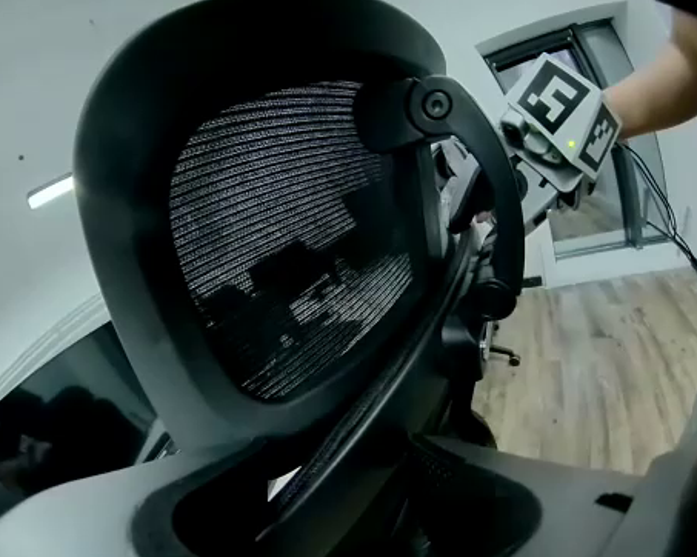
1. Looking at this photo, what's the depth of the surface at (x=536, y=411)? Tell me briefly.
I'd say 84.9 cm.
2. Looking at this photo, what's the depth of the surface at (x=488, y=394)? Tell me briefly.
I'd say 107.9 cm.
3. Looking at this photo, what's the depth of the surface at (x=493, y=360)? Tell me briefly.
I'd say 127.7 cm.
